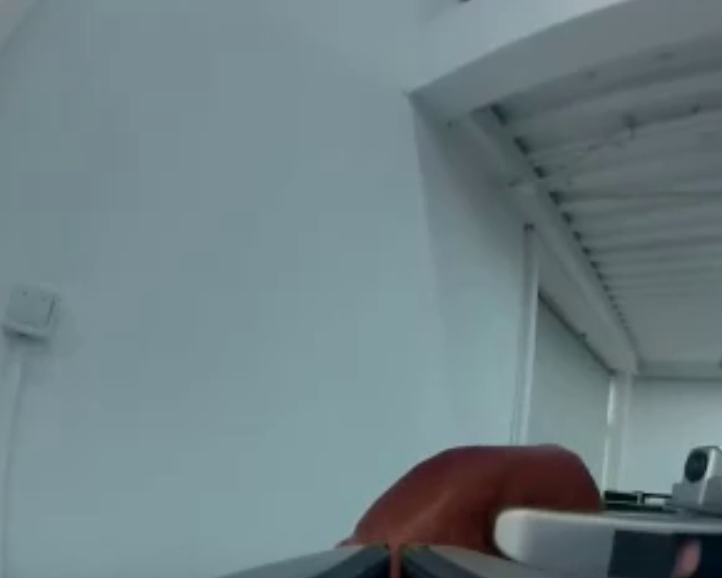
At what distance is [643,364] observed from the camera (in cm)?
436.4

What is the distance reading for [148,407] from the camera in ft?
2.153

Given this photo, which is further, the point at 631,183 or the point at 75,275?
the point at 631,183

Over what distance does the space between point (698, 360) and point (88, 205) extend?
18.858ft

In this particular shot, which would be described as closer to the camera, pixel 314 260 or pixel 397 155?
pixel 314 260

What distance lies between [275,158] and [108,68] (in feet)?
1.417

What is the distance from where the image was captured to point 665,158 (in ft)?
5.282

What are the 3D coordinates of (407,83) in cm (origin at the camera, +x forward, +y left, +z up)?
(141.0, -16.8, 79.8)

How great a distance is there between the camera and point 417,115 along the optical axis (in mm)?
1423

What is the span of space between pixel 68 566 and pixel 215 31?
1218mm

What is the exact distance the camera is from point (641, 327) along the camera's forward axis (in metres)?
3.412

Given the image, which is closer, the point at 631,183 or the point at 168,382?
the point at 168,382

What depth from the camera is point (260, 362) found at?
0.844m

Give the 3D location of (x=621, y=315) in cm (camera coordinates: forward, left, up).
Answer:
(332.3, -260.8, -17.3)

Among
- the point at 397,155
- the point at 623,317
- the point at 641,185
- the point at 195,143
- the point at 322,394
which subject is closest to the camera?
the point at 195,143

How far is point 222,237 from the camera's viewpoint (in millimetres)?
829

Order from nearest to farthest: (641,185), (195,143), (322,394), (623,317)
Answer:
(195,143) < (322,394) < (641,185) < (623,317)

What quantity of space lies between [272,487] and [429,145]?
51.52 inches

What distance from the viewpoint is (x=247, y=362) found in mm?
821

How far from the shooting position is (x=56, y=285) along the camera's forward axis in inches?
23.02

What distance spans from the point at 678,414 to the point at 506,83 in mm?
5117

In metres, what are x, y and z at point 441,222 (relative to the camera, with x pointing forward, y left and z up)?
(1.454, -0.309, 0.260)

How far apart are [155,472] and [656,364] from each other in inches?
227.15
